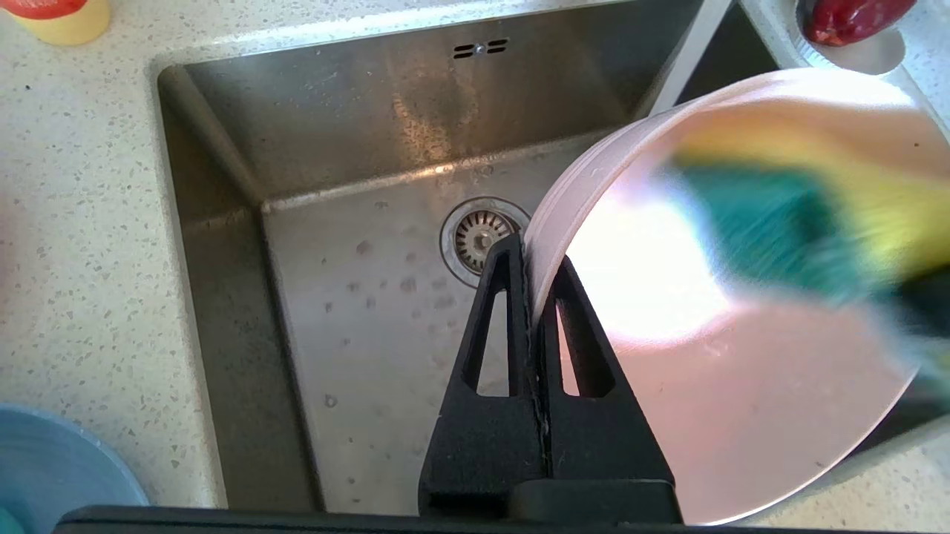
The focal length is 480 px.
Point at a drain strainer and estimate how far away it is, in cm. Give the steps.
Position in the image: (486, 217)
Opposite edges: (448, 267), (504, 200)
Apparent size = sqrt((504 - 448)^2 + (267 - 200)^2) = 87 px
Actual size: about 10.2 cm
Depth = focal length * actual size / apparent size = 480 * 10.2 / 87 = 56.3 cm
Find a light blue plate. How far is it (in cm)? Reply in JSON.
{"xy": [64, 473], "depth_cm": 24.8}
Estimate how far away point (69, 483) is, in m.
0.25
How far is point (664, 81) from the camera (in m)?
0.51
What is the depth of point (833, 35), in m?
0.41
